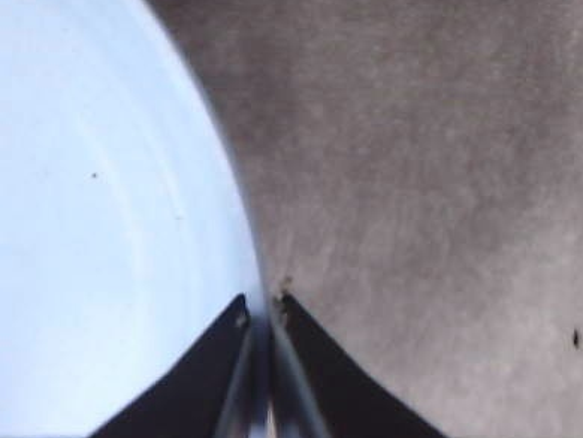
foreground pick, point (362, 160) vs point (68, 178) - Point (68, 178)
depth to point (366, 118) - 27 cm
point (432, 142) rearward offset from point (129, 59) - 11 cm
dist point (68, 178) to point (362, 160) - 13 cm
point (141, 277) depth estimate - 16 cm
